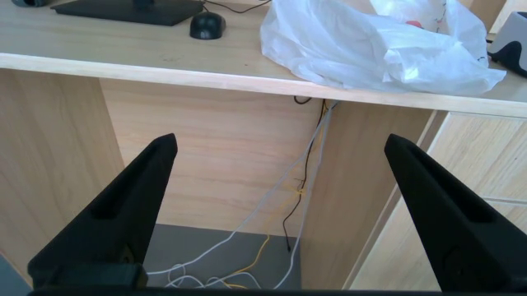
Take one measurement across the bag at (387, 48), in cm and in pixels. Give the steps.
Real size ~ 28.1 cm
Edge pixels: (261, 48), (486, 48)
Apparent size = 486 - 261 = 225 px
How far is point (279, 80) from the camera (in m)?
0.31
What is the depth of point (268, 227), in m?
1.22
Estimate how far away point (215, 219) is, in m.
1.23
